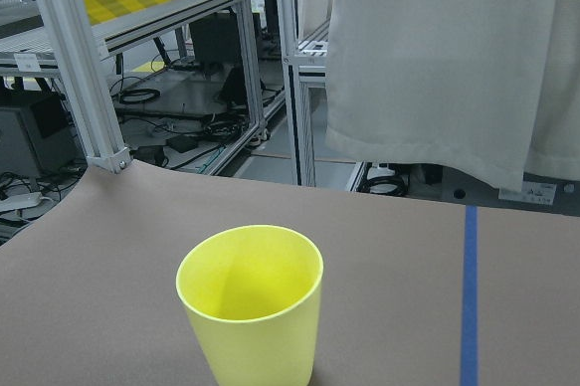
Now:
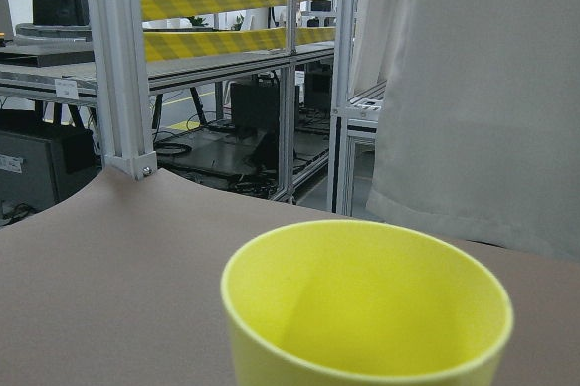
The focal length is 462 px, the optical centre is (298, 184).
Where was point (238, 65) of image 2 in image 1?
[192, 8]
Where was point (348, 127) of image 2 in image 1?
[299, 74]
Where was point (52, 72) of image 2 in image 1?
[9, 44]
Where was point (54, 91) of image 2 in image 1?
[15, 65]
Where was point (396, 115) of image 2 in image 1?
[340, 60]
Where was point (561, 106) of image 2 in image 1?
[483, 38]
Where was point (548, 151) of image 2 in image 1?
[476, 79]
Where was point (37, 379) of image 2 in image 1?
[78, 336]
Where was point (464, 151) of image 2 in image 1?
[403, 86]
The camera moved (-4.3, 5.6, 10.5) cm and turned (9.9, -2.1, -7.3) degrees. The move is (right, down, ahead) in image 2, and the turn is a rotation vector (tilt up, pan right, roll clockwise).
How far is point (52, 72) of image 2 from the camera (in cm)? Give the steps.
Same point in image 1: (9, 44)
Lens distortion: small
With the camera's turn undone = (9, 44) rotated by (-9.9, 2.1, 7.3) degrees = (57, 98)
Disparity in y = 98 - 72 = 26 px
Pixels from centre = 98 - 184 = -86 px
Depth = (focal length * move down - pixels from centre * move ahead) / disparity = (462 * 5.6 - (-86) * 10.5) / 26 = (2587.2 - (-903)) / 26 = 3490.2 / 26 = 134.2 cm
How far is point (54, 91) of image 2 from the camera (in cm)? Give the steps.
Same point in image 1: (15, 65)
Lens distortion: small
With the camera's turn undone = (15, 65) rotated by (-9.9, 2.1, 7.3) degrees = (58, 117)
Disparity in y = 117 - 91 = 26 px
Pixels from centre = 117 - 184 = -67 px
Depth = (focal length * move down - pixels from centre * move ahead) / disparity = (462 * 5.6 - (-67) * 10.5) / 26 = (2587.2 - (-703.5)) / 26 = 3290.7 / 26 = 126.6 cm
